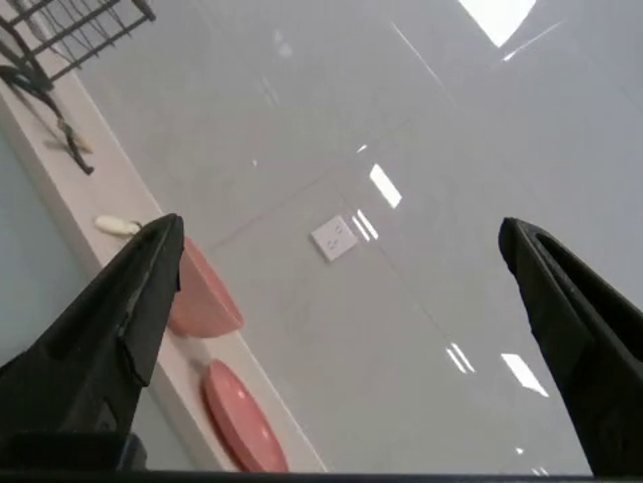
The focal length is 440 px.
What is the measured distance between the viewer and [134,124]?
1117 mm

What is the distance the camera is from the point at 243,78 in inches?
44.66

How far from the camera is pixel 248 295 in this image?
103.1 cm

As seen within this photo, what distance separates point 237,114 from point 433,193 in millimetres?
530

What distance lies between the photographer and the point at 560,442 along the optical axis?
0.964 m

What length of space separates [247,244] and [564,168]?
792 mm

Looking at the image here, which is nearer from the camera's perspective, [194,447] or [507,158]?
[194,447]

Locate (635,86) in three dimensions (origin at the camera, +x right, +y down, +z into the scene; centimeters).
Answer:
(78.9, -38.9, 110.9)

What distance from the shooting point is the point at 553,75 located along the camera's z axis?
3.663 ft

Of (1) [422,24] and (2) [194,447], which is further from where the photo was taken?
(1) [422,24]

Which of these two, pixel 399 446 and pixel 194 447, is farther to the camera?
pixel 399 446

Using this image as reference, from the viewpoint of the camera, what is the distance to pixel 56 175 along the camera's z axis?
49.1 centimetres

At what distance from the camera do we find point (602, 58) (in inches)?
44.21

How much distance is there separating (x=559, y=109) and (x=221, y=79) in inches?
33.84

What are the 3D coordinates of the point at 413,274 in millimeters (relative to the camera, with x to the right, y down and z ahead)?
(214, 76, 1031)

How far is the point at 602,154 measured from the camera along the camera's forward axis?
3.540 feet

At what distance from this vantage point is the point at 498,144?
42.75 inches

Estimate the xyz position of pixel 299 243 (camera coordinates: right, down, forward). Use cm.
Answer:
(-5.3, 0.4, 105.1)

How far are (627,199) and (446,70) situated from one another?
0.537m

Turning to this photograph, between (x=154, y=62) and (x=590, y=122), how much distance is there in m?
1.126

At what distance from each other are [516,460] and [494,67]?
93.5cm
